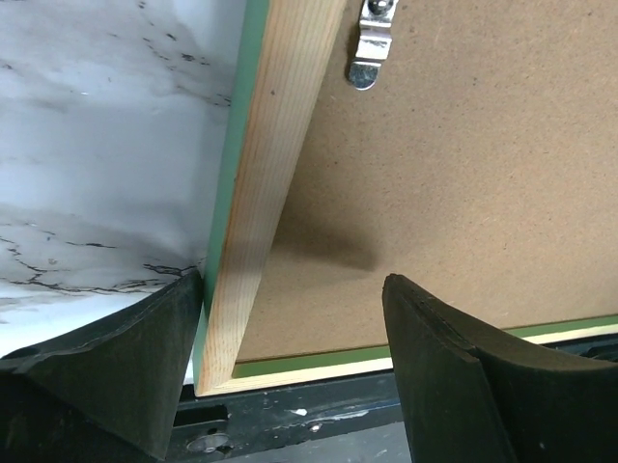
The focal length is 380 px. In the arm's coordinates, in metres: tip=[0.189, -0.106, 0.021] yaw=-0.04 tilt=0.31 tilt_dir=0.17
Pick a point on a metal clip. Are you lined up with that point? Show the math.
Metal clip: at (370, 33)
Spot straight below the gripper: (291, 273)
Gap right in the image ~ 0.024 m
Gap up in the image ~ 0.088 m
Image right, in the arm's axes = (cos(yaw), sin(yaw)) = (cos(-0.04), sin(-0.04)) = (0.999, -0.040)
Image up, in the arm's axes = (-sin(yaw), cos(yaw)) = (0.040, 0.999)
Move = gap right * image right + gap up * image up = 0.024 * (0.999, -0.040) + 0.088 * (0.040, 0.999) = (0.027, 0.087) m
New position = tip + move = (0.189, -0.106) + (0.027, 0.087) = (0.216, -0.019) m
Length of the move = sqrt(0.027**2 + 0.087**2) = 0.091 m
Lined up (within 0.02 m)? 0.091 >= 0.02, so no
